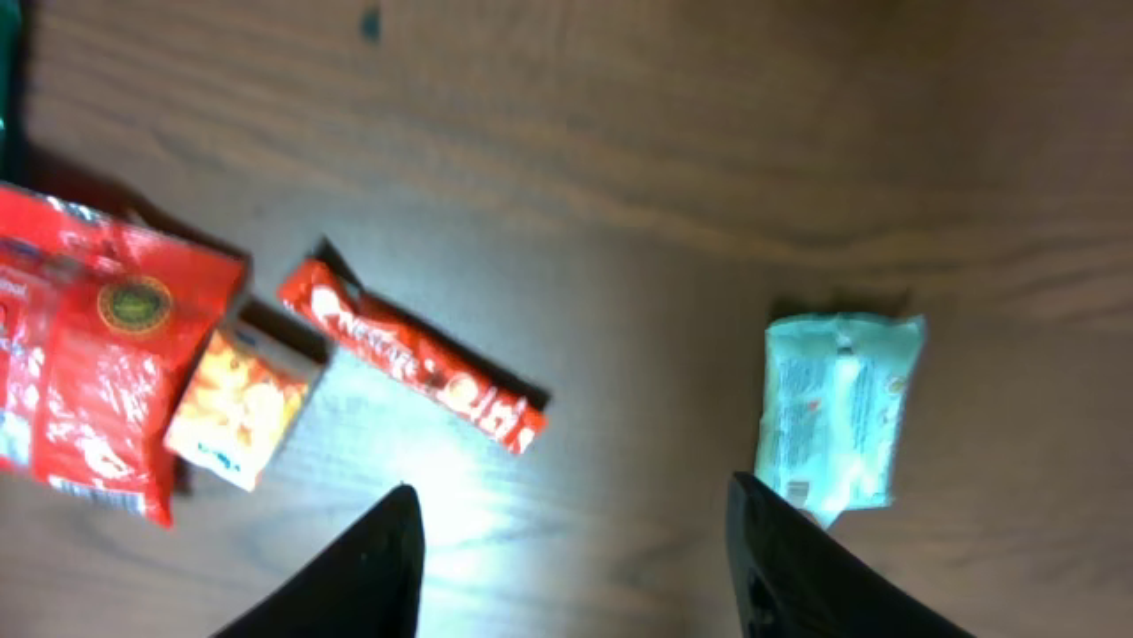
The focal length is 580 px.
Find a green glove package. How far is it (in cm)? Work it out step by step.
Pixel: (840, 355)
Endpoints: (764, 413), (898, 424)
Size in pixels = √((898 − 764)² + (424 − 413)²) = 134 px
True size ≈ 7.1 cm
Depth = focal length × true size / size in pixels = 580 × 7.1 / 134 = 30.7 cm
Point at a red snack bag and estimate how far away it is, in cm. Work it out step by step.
Pixel: (363, 321)
Endpoints: (291, 275), (534, 437)
Size in pixels = √((534 − 291)² + (437 − 275)²) = 292 px
True size ≈ 15.5 cm
Depth = focal length × true size / size in pixels = 580 × 15.5 / 292 = 30.8 cm
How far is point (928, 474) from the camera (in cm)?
36.0
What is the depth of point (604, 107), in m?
0.28
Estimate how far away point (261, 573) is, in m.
0.35
